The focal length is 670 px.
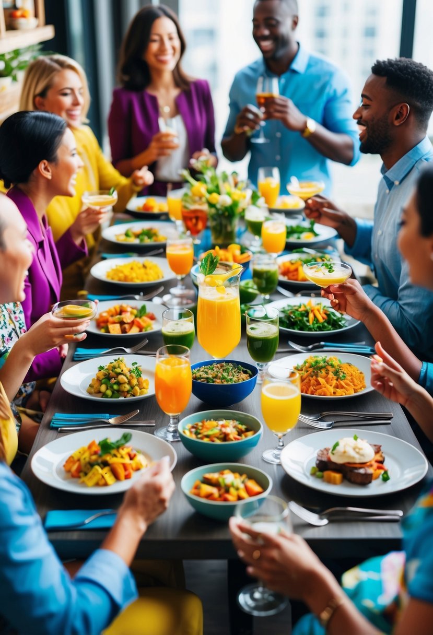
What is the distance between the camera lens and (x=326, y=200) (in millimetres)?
2916

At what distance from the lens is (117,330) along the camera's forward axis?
2080mm

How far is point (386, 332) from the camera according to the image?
188cm

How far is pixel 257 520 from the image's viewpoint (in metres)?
1.11

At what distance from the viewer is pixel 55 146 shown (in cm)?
240

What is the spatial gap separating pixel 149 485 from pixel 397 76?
1.74 meters

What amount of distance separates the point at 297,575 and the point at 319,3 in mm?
4685

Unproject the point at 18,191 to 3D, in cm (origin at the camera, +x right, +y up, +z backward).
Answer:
(-71, 45, -238)

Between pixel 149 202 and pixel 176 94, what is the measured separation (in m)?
0.87

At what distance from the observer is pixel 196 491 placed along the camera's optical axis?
1302mm

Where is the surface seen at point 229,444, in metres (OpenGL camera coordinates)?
(0.03, -0.27, -1.40)

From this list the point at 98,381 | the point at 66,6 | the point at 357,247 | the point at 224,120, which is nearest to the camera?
the point at 98,381

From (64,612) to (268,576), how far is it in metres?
0.33

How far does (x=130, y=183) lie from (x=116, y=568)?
2665 millimetres

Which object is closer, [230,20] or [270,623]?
[270,623]

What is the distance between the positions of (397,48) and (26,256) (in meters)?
4.15

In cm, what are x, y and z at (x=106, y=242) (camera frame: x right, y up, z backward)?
(-50, 34, -304)

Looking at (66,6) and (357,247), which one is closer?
(357,247)

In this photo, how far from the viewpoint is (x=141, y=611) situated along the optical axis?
1409mm

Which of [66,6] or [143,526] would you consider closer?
[143,526]

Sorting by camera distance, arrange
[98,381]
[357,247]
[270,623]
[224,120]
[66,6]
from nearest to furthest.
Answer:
[98,381] < [270,623] < [357,247] < [66,6] < [224,120]

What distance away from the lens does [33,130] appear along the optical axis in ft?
7.70

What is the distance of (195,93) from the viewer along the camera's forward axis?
390cm
